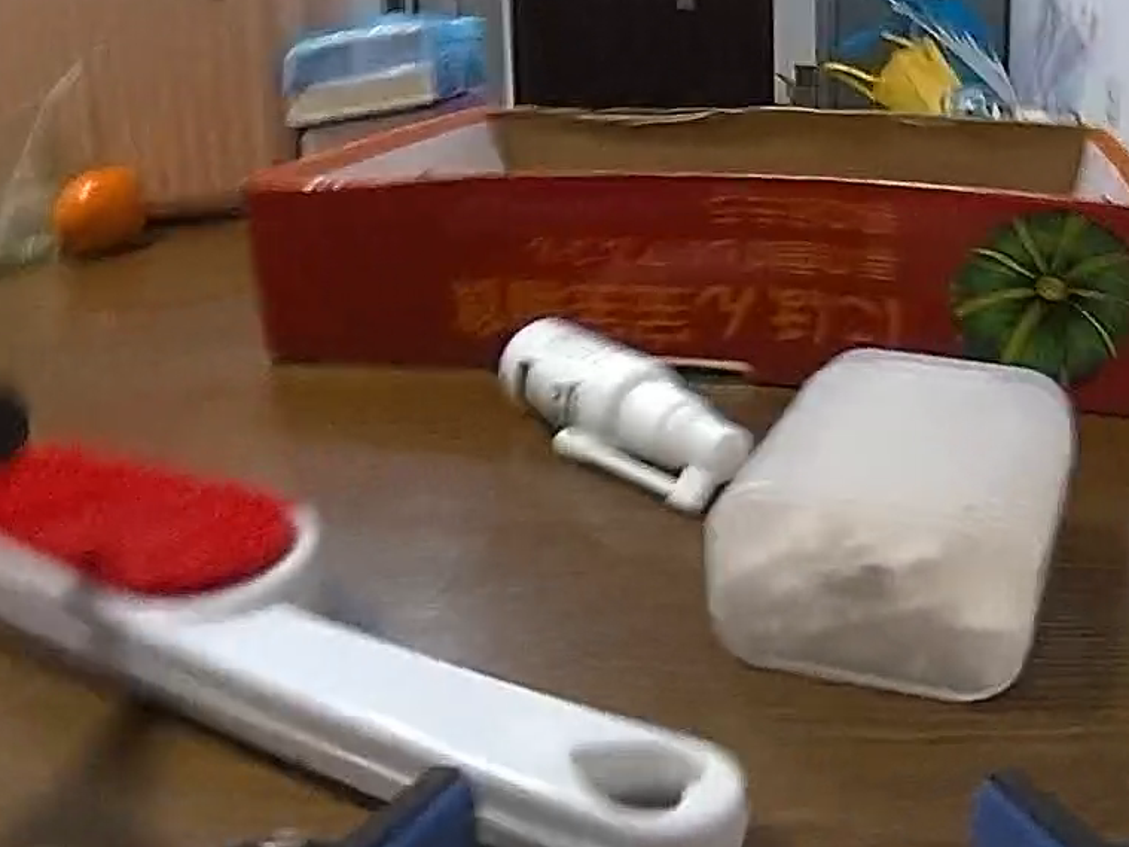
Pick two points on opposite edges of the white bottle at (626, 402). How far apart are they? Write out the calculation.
Actual size ≈ 3.4 cm
Endpoints: (596, 467), (648, 356)
Size in the image = √((648 - 596)² + (467 - 356)²) = 123 px
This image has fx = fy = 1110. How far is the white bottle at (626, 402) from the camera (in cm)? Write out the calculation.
Depth = focal length × actual size / size in the image = 1110 × 3.4 / 123 = 30.7 cm
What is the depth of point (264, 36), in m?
0.628
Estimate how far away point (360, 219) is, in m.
0.364
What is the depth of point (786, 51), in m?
4.580
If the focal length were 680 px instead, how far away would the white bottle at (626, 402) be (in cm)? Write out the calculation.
Depth = focal length × actual size / size in the image = 680 × 3.4 / 123 = 18.8 cm
